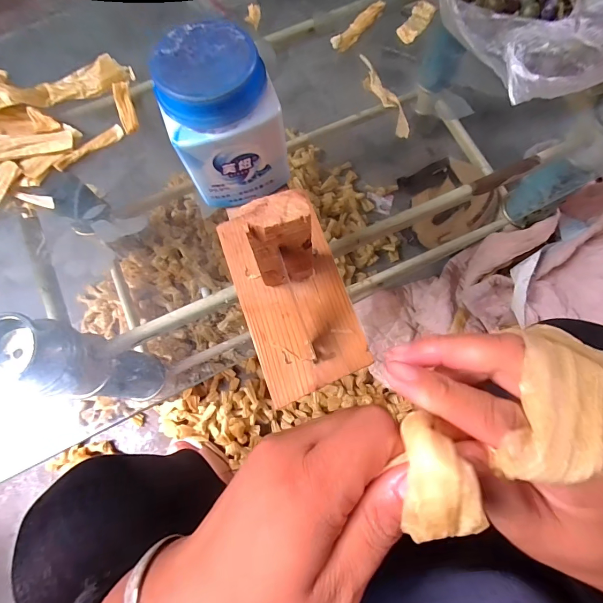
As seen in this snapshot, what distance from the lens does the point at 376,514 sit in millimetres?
135

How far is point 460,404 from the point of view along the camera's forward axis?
0.463 ft

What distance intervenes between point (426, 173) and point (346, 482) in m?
0.800

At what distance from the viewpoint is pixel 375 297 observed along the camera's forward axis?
708mm

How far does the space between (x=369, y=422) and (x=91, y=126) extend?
1.407 feet

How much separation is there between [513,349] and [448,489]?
0.064m

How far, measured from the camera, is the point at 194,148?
0.271 meters

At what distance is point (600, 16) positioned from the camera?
1.109ft

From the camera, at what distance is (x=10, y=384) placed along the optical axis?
1.972ft

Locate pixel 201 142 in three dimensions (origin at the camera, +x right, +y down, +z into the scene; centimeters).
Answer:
(-7.2, -11.4, 26.4)

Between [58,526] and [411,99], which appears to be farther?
[411,99]

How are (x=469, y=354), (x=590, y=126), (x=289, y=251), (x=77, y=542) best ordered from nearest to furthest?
(x=469, y=354)
(x=289, y=251)
(x=77, y=542)
(x=590, y=126)

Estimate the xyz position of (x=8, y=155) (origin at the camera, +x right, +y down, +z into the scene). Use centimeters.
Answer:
(-30.2, -15.1, 37.9)

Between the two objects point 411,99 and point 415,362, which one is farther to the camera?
point 411,99

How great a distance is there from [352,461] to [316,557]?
3.5 centimetres

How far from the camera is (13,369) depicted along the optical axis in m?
0.591

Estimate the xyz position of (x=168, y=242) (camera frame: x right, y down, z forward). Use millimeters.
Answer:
(-285, -127, 787)

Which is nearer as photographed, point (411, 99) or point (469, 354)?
point (469, 354)

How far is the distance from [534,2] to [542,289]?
49.7cm

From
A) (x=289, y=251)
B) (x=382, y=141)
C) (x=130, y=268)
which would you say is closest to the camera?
(x=289, y=251)

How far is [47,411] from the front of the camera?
0.661 m

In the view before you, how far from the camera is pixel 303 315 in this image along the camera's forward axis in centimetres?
30.3

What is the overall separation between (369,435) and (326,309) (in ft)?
0.558
